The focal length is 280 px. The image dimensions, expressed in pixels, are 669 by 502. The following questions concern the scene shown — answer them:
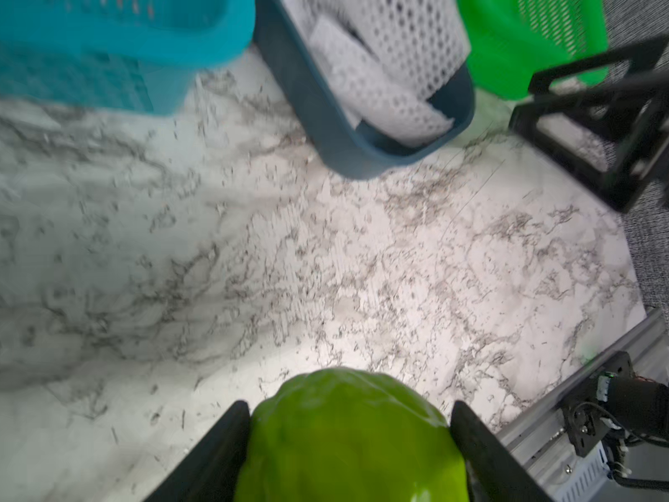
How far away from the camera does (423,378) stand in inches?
10.33

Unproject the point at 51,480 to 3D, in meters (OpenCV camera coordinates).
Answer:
(-0.149, 0.113, 0.150)

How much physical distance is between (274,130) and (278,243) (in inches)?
3.51

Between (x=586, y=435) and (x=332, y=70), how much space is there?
485 millimetres

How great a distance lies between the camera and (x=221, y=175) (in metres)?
0.212

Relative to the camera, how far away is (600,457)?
1.180 feet

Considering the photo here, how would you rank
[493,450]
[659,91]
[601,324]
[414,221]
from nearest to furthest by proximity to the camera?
1. [493,450]
2. [659,91]
3. [414,221]
4. [601,324]

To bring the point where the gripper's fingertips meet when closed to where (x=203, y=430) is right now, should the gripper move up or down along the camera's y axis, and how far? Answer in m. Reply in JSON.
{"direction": "down", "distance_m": 0.057}

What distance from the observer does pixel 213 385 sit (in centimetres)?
18.9

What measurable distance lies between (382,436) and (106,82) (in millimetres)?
196

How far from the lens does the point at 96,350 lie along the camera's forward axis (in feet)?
0.544

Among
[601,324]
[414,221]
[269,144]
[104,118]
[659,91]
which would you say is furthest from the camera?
[601,324]

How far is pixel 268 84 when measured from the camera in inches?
9.46

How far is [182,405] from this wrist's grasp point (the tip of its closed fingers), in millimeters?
137

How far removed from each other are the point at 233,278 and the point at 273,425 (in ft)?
0.479

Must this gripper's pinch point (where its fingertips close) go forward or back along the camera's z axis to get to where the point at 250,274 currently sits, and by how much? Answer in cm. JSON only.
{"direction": "forward", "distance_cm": 11.6}

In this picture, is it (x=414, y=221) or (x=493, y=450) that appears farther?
(x=414, y=221)

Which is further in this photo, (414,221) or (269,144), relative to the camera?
(414,221)

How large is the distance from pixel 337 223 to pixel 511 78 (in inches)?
11.26

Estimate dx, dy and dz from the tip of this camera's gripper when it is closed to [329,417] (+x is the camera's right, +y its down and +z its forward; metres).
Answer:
(-0.004, -0.015, -0.027)

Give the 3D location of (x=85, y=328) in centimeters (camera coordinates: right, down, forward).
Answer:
(-14.3, 4.2, 16.5)

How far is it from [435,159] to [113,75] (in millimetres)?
280

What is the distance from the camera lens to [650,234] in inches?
20.12

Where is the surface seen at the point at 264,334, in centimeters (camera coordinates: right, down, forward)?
(-5.1, 5.8, 20.8)

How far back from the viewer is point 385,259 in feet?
0.866

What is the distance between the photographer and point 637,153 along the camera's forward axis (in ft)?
0.445

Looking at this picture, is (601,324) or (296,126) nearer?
(296,126)
